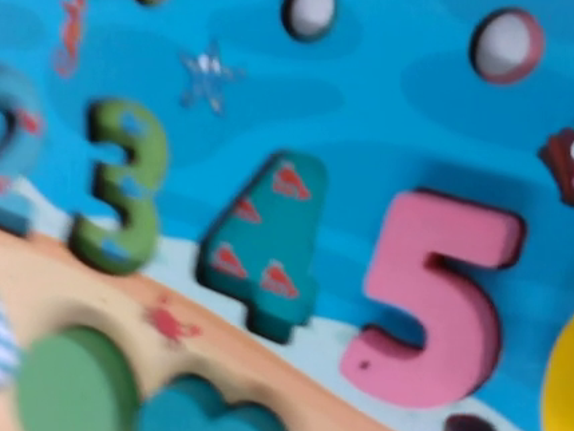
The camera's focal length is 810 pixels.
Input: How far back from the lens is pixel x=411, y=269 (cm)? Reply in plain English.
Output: Roughly 14.9 centimetres.
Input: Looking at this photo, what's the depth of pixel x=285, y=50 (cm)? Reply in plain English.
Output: 16.7 centimetres.
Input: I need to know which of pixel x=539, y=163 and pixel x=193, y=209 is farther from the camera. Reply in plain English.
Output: Pixel x=193, y=209 lies farther out.
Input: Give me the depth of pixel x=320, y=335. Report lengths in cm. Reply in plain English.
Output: I'd estimate 16.7 centimetres.
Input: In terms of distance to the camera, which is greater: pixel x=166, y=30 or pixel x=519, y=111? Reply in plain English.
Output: Pixel x=166, y=30 is further.
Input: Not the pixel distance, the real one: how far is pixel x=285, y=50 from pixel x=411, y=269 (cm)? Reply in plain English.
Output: The distance is about 5.3 centimetres.
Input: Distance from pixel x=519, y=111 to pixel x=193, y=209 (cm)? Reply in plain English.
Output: That's roughly 7.4 centimetres.
